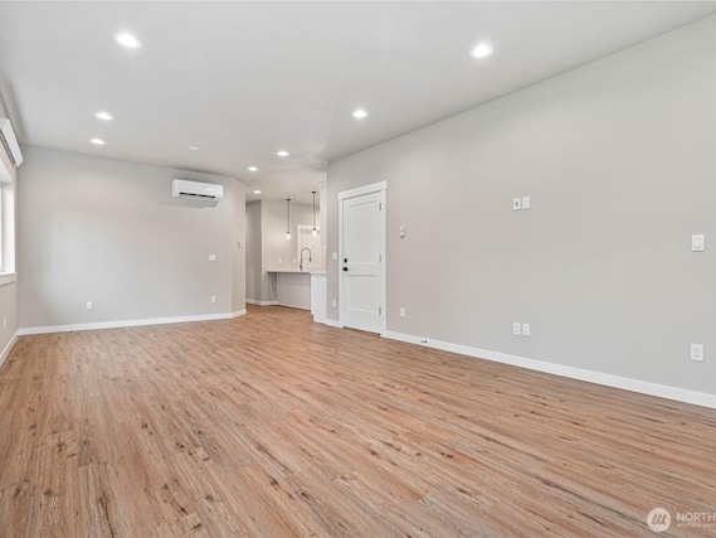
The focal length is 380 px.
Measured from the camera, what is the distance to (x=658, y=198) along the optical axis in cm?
288

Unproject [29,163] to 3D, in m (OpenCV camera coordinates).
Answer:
(-4.74, -1.52, 5.57)

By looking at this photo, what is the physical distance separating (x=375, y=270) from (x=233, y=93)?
2873 millimetres

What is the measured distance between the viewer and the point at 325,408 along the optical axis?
2.67 m

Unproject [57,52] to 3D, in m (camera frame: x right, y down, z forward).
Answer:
(-2.39, -1.72, 3.06)

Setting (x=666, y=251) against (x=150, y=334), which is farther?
(x=150, y=334)

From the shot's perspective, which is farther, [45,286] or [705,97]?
[45,286]

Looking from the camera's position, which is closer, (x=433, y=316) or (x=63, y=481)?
(x=63, y=481)

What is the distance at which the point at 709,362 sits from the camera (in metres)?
2.67

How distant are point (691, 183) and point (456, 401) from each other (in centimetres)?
230

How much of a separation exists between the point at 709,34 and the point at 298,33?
2.88 metres

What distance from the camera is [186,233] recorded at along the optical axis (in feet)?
22.8

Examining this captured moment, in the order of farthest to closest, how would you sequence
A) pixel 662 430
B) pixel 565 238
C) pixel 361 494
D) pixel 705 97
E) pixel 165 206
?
pixel 165 206
pixel 565 238
pixel 705 97
pixel 662 430
pixel 361 494

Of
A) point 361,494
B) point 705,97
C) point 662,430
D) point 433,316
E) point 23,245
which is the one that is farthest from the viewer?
point 23,245

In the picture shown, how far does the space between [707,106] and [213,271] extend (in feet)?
23.1

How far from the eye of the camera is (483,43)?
9.70 ft

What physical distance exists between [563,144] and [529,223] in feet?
2.47

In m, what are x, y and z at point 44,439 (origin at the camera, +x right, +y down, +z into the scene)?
(-1.79, 0.97, 2.21)

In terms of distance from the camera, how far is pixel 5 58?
10.3 ft

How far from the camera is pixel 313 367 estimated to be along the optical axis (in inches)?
149

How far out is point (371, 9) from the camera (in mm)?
2564

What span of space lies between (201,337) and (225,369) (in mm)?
1976

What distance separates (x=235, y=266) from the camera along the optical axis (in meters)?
7.75
